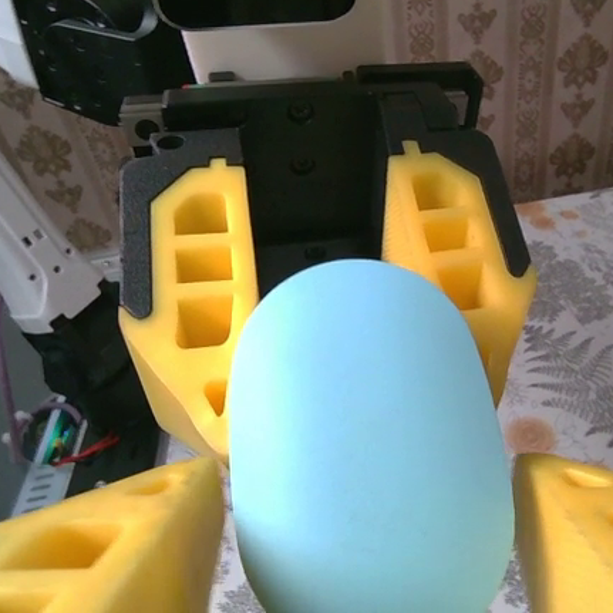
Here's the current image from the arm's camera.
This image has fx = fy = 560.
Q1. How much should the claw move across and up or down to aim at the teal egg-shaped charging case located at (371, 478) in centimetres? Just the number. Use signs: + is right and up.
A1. [0.0, 1.3]

